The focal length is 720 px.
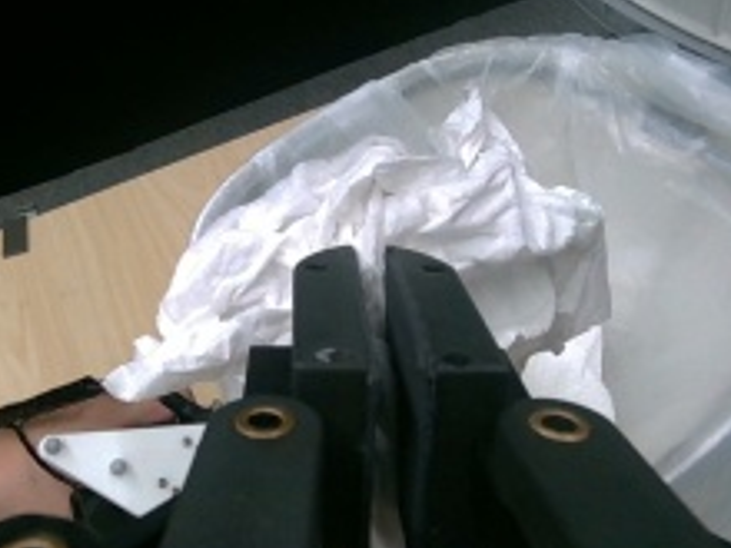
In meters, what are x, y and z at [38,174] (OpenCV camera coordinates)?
(-0.632, -0.192, 1.333)

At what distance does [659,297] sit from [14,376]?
0.42 m

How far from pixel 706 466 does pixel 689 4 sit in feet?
0.55

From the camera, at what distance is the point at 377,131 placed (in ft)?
1.00

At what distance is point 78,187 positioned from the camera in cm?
137.8

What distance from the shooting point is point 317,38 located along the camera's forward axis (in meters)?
1.42

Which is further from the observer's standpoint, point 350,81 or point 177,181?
point 350,81

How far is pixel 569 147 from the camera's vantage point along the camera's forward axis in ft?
1.08

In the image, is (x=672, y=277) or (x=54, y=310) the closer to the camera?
(x=672, y=277)

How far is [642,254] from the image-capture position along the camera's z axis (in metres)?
0.33

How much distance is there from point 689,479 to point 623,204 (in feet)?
0.48

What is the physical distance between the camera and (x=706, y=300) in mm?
305

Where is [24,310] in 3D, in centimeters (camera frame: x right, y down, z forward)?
(-26.4, 2.9, 53.7)

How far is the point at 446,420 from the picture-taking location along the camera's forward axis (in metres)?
0.07

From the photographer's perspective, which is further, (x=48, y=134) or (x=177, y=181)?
(x=48, y=134)

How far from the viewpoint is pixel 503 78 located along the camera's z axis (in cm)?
32.2

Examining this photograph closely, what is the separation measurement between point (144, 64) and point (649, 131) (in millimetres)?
1149
